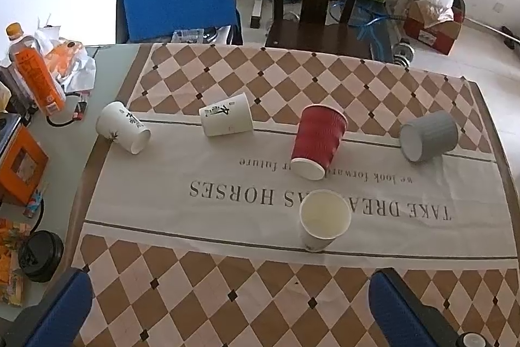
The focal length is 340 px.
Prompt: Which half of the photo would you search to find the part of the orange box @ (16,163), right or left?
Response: left

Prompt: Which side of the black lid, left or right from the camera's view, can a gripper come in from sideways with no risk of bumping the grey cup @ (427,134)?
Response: left

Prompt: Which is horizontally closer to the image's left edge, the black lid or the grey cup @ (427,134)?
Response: the black lid

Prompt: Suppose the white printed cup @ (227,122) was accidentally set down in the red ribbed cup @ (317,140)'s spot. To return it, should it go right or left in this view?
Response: left

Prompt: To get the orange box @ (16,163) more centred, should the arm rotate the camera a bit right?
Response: no

